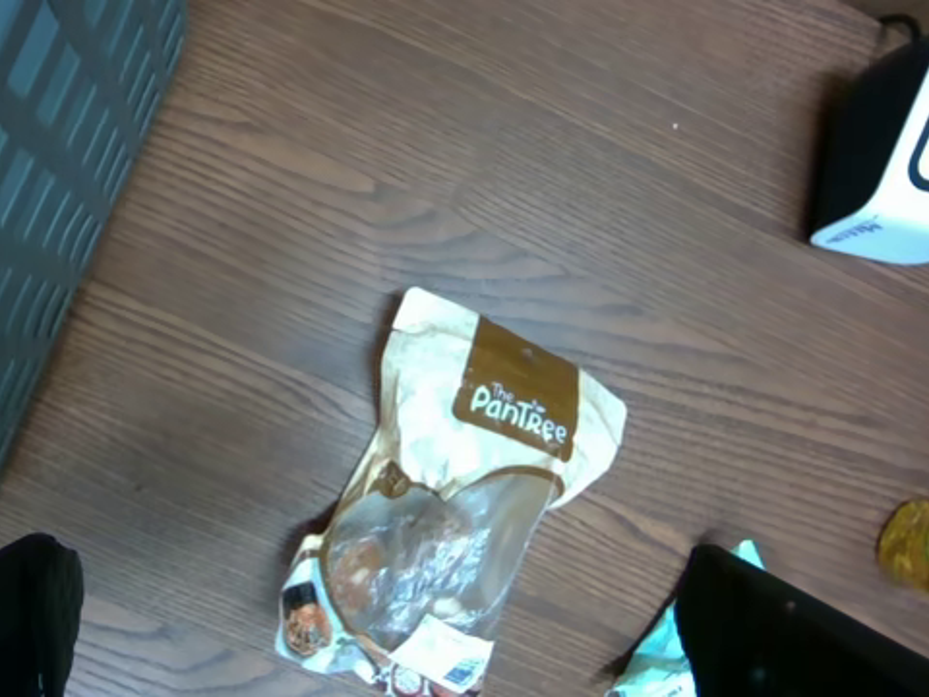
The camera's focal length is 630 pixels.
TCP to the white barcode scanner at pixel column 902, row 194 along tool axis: 287 millimeters
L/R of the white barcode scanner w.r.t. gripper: Right
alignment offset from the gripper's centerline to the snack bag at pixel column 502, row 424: 68 millimeters right / 109 millimeters down
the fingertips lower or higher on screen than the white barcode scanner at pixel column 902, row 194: Lower
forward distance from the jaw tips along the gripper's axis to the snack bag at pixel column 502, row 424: 210 millimeters
